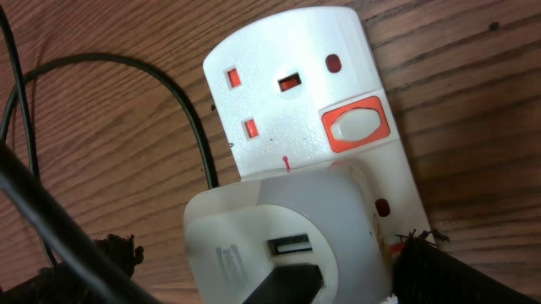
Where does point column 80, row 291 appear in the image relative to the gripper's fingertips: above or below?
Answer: below
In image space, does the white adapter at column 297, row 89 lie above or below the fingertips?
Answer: above
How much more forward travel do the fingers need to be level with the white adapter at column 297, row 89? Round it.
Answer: 3 cm
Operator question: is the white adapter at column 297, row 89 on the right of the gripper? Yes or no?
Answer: yes
